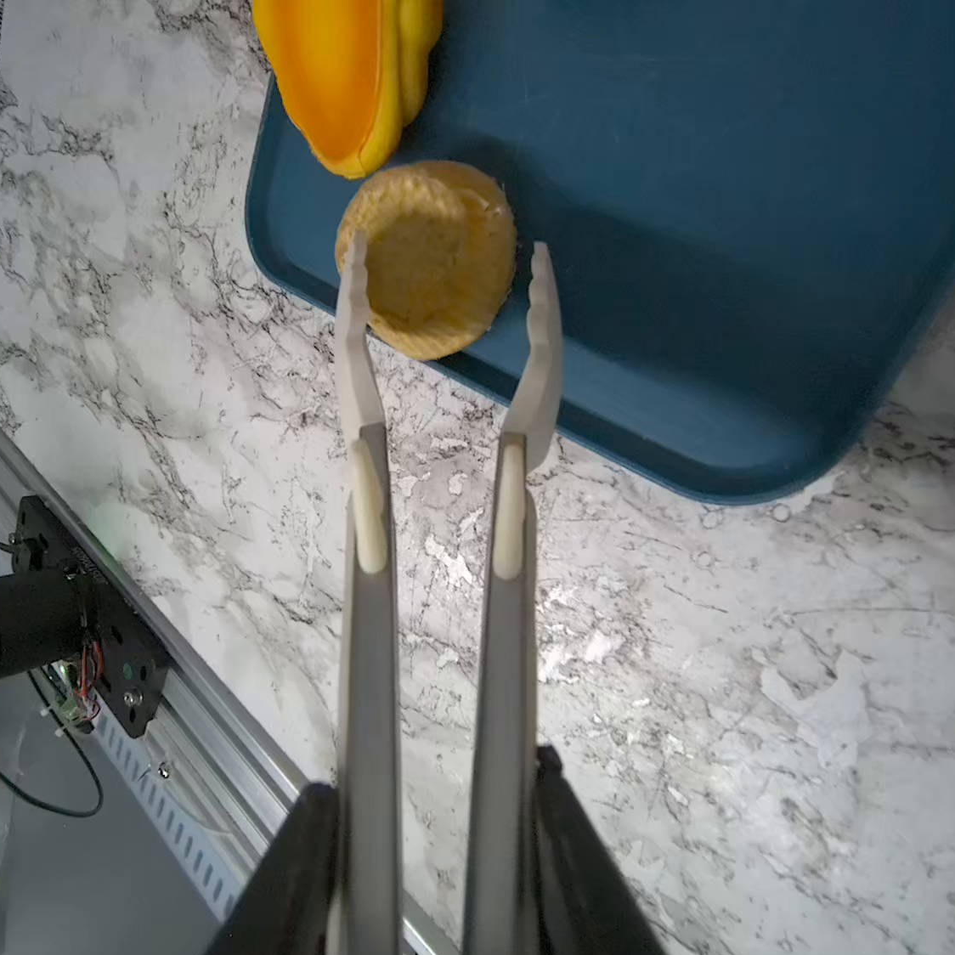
Q: Move the end effector until it points at the pale crumbly bun at (430, 214) — how far in each direction, sideways and vertical? Answer in a sentence.
A: The move is 0.002 m left and 0.081 m up.
Q: Tell me the distance from the camera to the pale crumbly bun at (430, 214). Tell me briefly.
A: 0.191 m, roughly.
